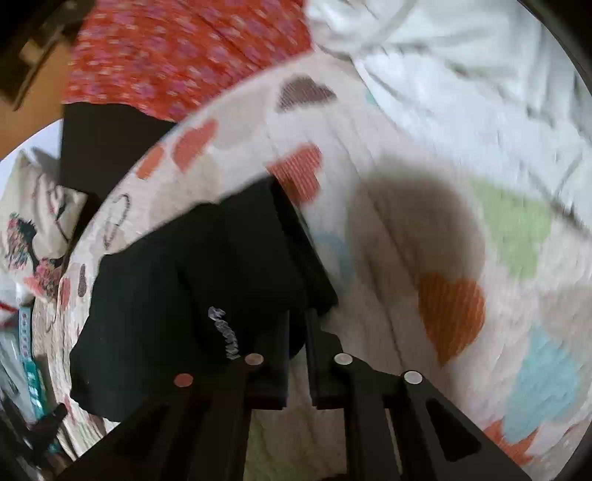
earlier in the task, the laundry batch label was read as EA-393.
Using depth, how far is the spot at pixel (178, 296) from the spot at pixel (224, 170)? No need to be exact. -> ~148 millimetres
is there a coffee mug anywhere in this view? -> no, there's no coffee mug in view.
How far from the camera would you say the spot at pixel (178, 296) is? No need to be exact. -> ~157 millimetres
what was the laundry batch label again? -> it was EA-393.
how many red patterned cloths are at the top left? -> there's one red patterned cloth there.
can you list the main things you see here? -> there's a heart-print bedspread, a folded black garment, a red patterned cloth, some white fabric, a floral cushion on the left, and the black gripper.
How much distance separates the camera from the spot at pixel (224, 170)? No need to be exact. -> ~234 millimetres
